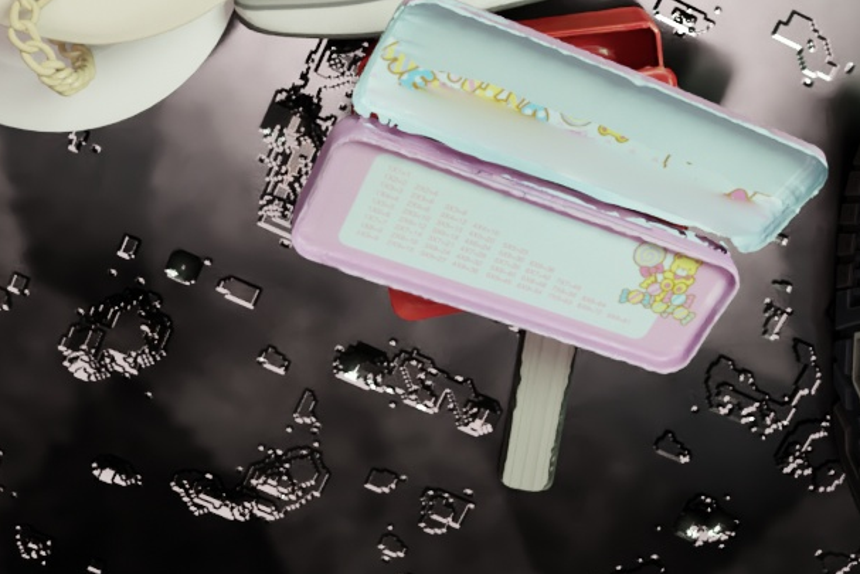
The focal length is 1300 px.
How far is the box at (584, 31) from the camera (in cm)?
66.0
